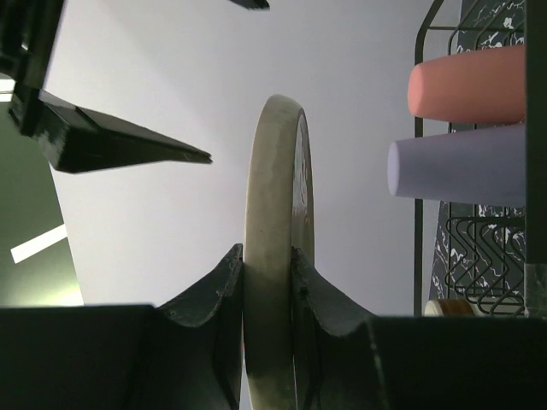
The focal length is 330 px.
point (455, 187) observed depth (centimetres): 33
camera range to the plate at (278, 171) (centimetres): 13
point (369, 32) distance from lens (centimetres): 61
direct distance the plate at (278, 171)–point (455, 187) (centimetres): 27
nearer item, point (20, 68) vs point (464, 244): point (20, 68)
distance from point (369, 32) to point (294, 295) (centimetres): 64
